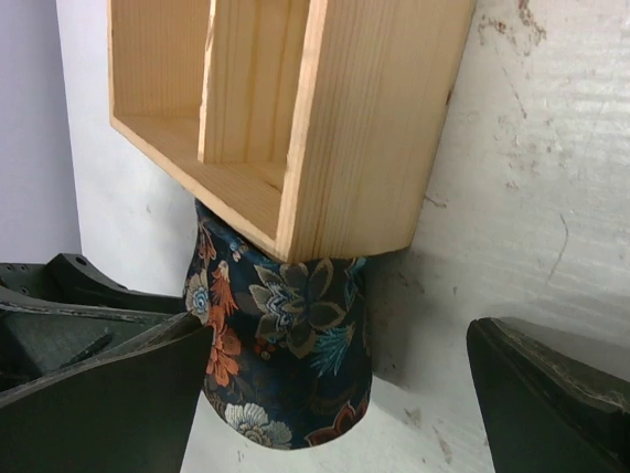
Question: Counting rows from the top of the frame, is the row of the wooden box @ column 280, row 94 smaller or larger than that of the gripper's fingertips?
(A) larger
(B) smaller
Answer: B

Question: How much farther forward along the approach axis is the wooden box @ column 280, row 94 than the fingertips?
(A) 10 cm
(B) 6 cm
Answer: A

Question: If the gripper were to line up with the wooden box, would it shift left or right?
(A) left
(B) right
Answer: A

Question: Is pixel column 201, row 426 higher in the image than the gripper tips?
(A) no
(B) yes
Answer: A

